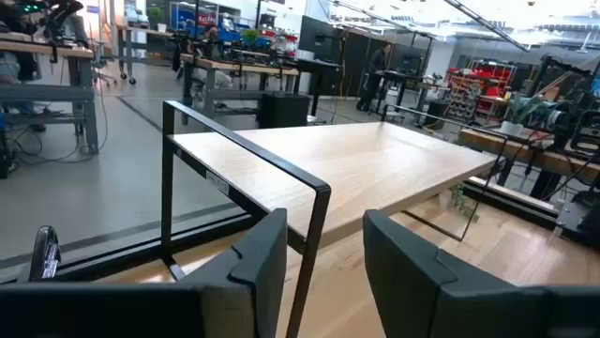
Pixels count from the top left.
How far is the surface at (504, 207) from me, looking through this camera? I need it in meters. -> 0.656
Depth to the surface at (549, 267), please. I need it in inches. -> 18.4
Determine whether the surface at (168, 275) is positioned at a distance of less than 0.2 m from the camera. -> no
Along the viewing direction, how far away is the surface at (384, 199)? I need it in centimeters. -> 24.1
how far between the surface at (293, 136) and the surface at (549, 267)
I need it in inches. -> 17.7
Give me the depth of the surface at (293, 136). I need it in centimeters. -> 37.3
